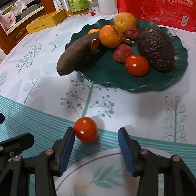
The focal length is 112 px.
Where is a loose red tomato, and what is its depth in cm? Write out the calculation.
Pixel: (85, 129)
Endpoints: (81, 117), (90, 142)
Span in pixels = sqrt((90 - 81)^2 + (142 - 117)^2) = 27 px
Actual span ≈ 3.0 cm
Depth = focal length * actual span / span in pixels = 112 * 3.0 / 27 = 12.4 cm
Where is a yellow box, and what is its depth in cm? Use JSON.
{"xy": [46, 21], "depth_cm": 34.0}
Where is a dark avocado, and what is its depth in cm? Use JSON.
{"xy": [157, 49], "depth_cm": 12.7}
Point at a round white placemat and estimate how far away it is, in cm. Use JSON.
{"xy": [105, 176], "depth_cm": 10.8}
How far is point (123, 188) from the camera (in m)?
0.10
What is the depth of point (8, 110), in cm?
18.5
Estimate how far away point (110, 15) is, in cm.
31.6
